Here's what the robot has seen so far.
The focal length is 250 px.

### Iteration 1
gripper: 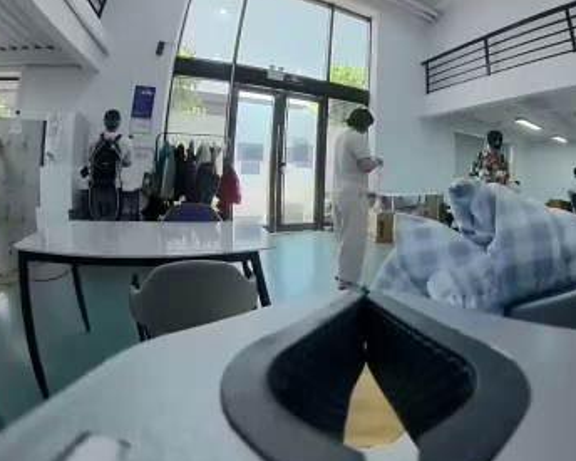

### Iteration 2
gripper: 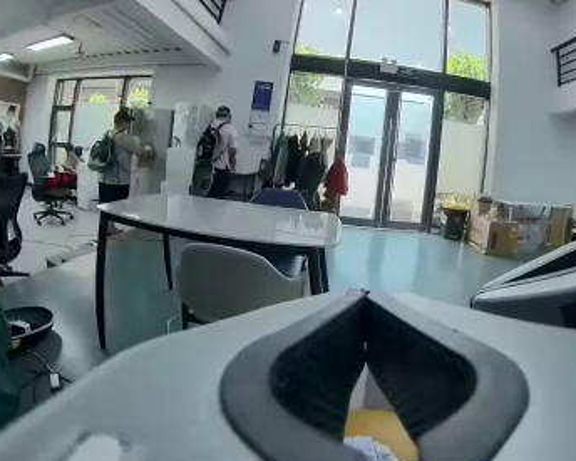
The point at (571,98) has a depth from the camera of 1.87m.
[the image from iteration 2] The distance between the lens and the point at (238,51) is 3.32m.
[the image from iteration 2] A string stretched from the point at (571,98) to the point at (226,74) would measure 5.41m.
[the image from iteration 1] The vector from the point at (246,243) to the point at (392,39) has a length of 4.89m.
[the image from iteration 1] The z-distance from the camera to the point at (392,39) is 3.65m.
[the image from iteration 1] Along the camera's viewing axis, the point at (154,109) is 3.14m out.
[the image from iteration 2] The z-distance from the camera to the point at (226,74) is 3.45m.
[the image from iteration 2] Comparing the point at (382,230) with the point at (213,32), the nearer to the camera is the point at (213,32).
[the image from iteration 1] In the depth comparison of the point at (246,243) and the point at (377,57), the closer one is the point at (246,243).
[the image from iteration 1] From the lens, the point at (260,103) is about 3.73m away.
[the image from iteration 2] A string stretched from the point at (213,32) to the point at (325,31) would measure 1.74m.
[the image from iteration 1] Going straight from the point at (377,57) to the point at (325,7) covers 1.41m.
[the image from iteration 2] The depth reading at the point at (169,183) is 3.52m.
